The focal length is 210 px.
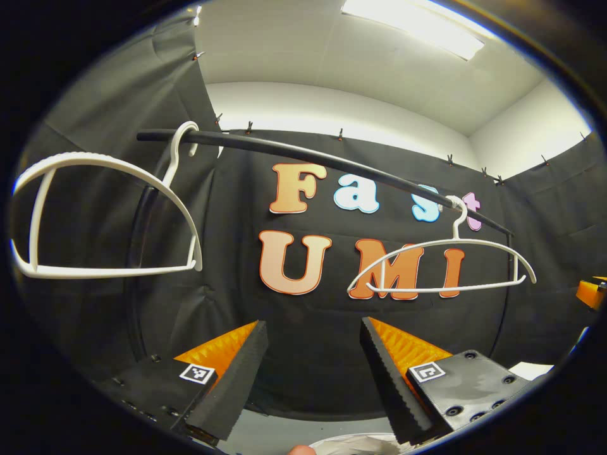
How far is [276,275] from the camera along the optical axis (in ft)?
2.90

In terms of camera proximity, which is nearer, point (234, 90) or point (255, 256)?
point (255, 256)

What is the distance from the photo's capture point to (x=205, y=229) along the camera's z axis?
893 millimetres

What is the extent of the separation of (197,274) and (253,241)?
32.5 cm

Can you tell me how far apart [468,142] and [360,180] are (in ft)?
5.93

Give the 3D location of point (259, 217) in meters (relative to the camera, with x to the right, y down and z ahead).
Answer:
(-0.212, -0.057, 0.956)

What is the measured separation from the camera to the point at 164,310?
0.60 metres

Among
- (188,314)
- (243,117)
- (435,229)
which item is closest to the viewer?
(188,314)

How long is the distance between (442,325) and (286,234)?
3.121 ft

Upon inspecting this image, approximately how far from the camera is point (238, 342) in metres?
0.11

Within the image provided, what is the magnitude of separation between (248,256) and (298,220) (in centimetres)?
30.5

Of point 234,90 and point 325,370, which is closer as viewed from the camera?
point 325,370

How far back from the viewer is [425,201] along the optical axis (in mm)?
928

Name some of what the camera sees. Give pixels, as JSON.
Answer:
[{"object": "black rail", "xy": [320, 155]}]

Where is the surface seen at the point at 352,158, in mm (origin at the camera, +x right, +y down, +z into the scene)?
(265, -433, 1029)

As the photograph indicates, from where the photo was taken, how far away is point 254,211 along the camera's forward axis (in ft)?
3.17

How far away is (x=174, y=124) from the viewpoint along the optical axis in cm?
55.9

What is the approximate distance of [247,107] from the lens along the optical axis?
4.568 ft
